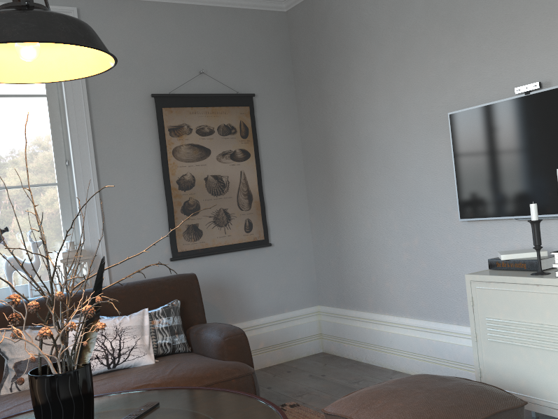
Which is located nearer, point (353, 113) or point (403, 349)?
point (403, 349)

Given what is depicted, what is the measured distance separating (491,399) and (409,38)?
91.0 inches

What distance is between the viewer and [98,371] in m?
3.05

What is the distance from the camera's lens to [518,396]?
263cm

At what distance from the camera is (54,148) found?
3.96 metres

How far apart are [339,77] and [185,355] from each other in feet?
7.20

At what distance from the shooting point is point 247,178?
454cm

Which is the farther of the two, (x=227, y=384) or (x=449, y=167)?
(x=449, y=167)

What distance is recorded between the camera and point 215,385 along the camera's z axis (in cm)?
295

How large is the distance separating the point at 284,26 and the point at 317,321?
2.30 m

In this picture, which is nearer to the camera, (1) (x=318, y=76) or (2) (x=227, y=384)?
(2) (x=227, y=384)

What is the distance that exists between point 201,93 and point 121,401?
258 cm

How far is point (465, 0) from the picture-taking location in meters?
3.32

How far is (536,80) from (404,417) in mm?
1830

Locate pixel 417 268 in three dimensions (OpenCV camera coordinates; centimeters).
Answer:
(86, 37, 385)

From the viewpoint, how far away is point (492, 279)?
2687mm

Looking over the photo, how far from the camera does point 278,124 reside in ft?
15.6

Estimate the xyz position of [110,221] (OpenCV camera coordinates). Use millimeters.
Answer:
(-1096, 80, 4065)

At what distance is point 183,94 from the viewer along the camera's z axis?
14.2 feet

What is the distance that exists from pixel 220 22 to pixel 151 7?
0.52 m

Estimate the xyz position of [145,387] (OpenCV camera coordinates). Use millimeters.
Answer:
(-606, 809, 2835)

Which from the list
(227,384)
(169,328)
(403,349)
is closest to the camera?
(227,384)

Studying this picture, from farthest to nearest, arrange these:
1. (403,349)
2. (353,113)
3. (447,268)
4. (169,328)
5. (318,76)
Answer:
1. (318,76)
2. (353,113)
3. (403,349)
4. (447,268)
5. (169,328)
